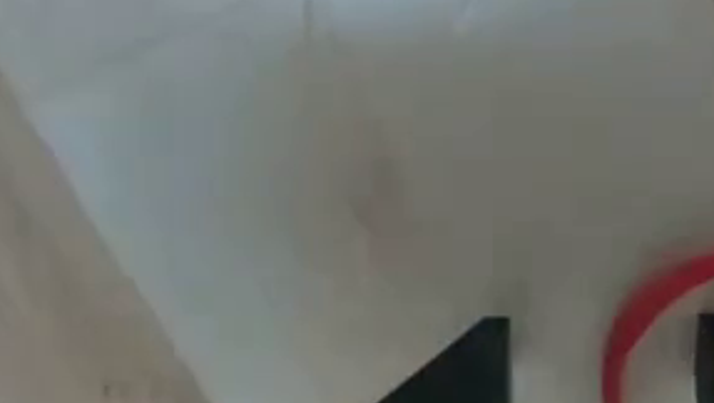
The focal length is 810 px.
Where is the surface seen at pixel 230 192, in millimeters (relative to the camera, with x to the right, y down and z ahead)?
(-16, -1, 111)

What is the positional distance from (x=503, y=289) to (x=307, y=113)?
0.03 m

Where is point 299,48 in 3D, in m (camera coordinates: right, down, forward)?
(-0.006, -0.018, 0.101)

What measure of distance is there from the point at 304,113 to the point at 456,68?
0.02m

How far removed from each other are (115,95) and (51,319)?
0.04m

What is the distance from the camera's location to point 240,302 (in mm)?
116

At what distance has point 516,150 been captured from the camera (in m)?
0.10

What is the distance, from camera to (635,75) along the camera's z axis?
0.09 metres

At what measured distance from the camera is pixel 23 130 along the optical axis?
11.6 cm

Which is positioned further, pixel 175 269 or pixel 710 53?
pixel 175 269

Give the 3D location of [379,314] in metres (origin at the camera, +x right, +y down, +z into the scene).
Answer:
(0.003, 0.015, 0.111)

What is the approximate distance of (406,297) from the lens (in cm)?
10.8

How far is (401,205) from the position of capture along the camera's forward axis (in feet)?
0.34

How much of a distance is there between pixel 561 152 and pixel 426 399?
0.114ft

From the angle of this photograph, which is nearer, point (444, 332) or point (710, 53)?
point (710, 53)

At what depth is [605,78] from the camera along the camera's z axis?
0.297 feet

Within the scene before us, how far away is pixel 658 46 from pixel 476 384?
4.3 centimetres

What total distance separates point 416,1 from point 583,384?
5.5 centimetres

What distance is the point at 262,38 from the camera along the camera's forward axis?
0.333ft

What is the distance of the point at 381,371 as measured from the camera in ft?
0.37
